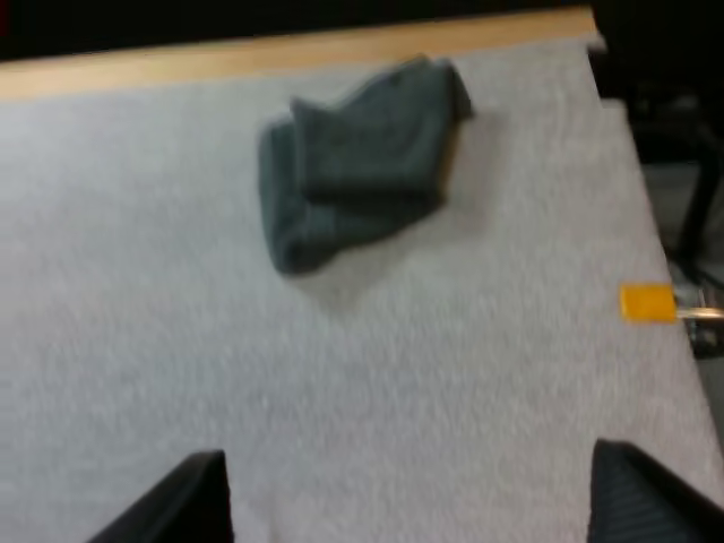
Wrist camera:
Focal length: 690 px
Which is nearer in depth, the point at x=134, y=433 or the point at x=183, y=198? the point at x=134, y=433
I want to know how far the point at x=173, y=137 is from the point at x=494, y=500. 42.6 centimetres
Give the depth of the point at x=179, y=333 relative to the camera. 51.4 centimetres
Looking at this photo, what's the depth of the point at x=494, y=500? 40.7 centimetres
